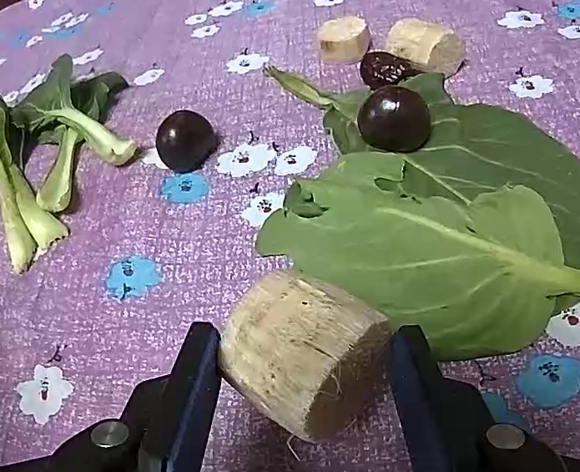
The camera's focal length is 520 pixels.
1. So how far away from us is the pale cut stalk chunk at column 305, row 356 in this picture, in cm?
10.5 centimeters
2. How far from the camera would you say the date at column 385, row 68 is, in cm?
22.7 centimeters
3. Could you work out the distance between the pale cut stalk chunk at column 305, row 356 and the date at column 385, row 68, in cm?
16.5 centimeters
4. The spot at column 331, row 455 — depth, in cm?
13.3 centimeters
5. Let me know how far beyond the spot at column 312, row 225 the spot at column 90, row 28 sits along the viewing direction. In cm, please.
22.7 centimeters
